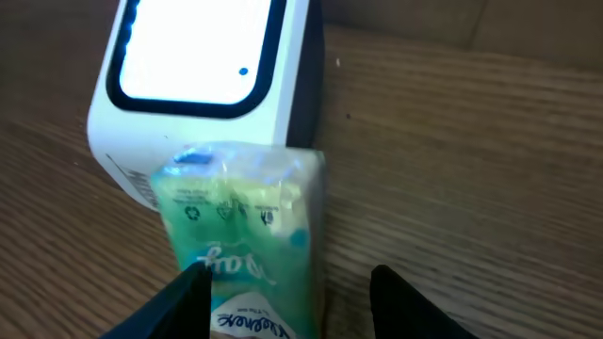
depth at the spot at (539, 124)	16 cm.
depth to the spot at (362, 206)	15 cm.
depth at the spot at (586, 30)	16 cm.
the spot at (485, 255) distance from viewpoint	13 cm.
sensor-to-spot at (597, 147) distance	15 cm.
